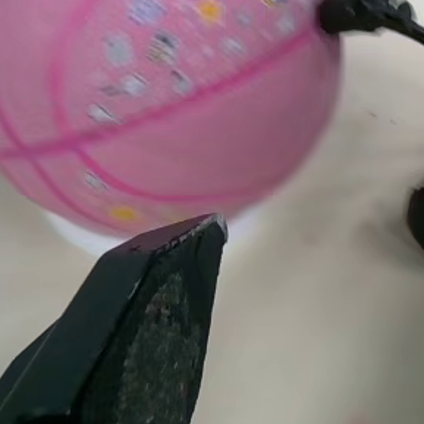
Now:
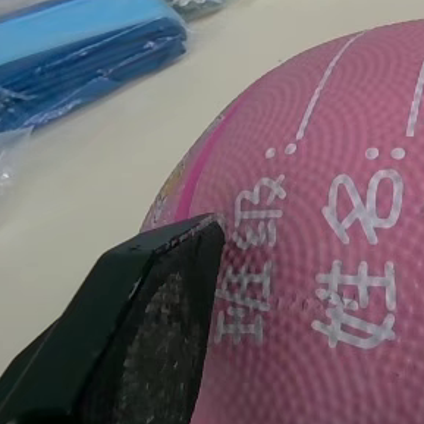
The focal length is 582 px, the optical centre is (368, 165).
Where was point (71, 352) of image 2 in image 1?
on the gripper
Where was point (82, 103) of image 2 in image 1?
out of view
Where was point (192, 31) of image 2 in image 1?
out of view
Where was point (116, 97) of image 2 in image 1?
out of view
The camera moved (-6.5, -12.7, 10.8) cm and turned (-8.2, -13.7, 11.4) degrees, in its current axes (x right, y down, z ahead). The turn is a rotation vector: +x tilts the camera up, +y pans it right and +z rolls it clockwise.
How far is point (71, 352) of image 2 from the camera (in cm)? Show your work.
Match in image 1: it moves with the camera, so can't triangulate
Depth by eye ≈ 6.1 cm
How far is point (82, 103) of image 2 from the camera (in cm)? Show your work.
Match in image 1: out of view, so can't triangulate
Depth by eye ≈ 43.9 cm
